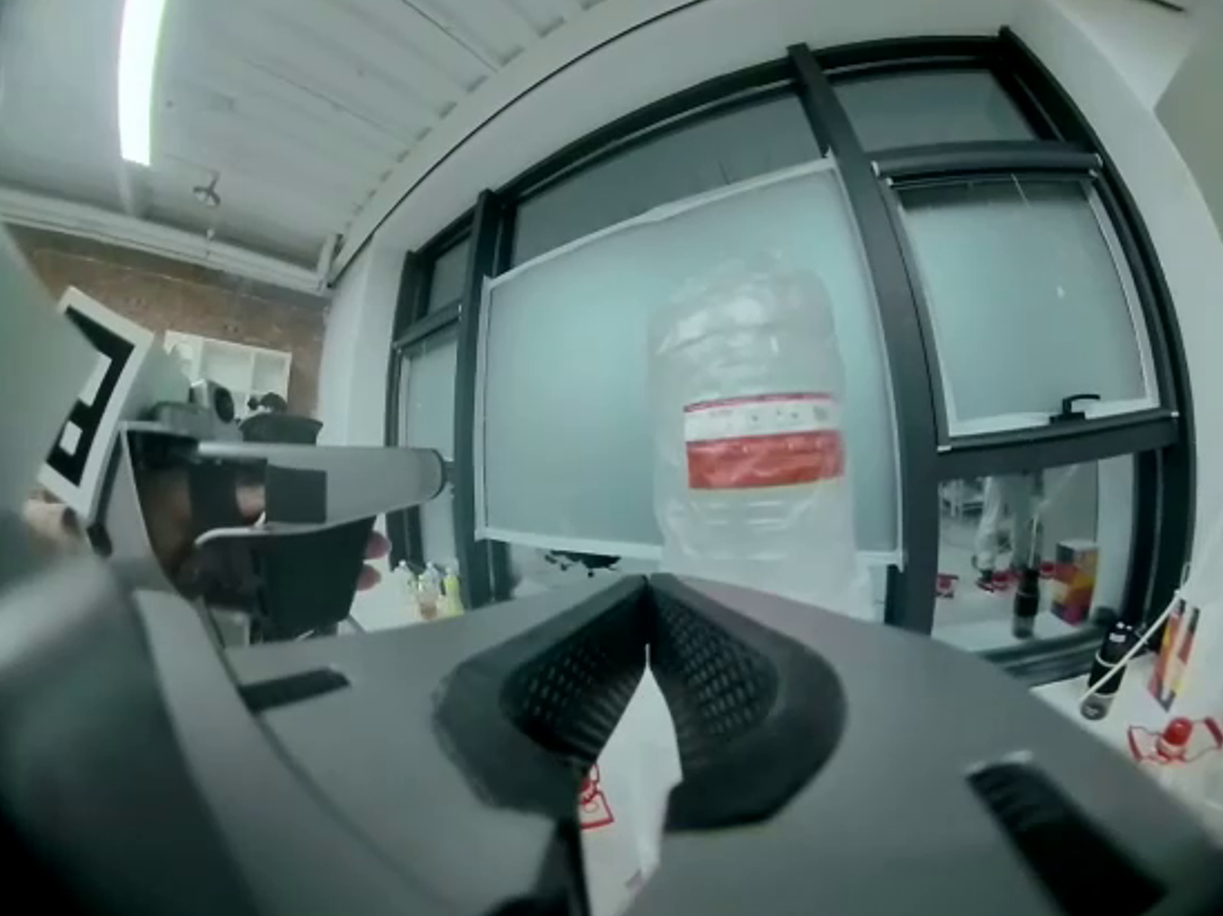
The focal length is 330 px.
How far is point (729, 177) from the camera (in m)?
1.10
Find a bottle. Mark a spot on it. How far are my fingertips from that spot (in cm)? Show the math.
Where the fingertips would meet: at (621, 568), depth ≈ 10.7 cm
Bottle: at (747, 366), depth ≈ 35.0 cm
Ahead = object depth − fingertip depth = 35.0 − 10.7 = 24.3 cm
Right of the fingertips ≈ 12.0 cm
Down from the fingertips ≈ -10.0 cm
Total distance = √(ahead² + right² + down²) = √(24.3² + 12.0² + (-10.0)²) = 28.9 cm
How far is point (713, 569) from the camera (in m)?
0.35
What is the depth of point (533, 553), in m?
1.46
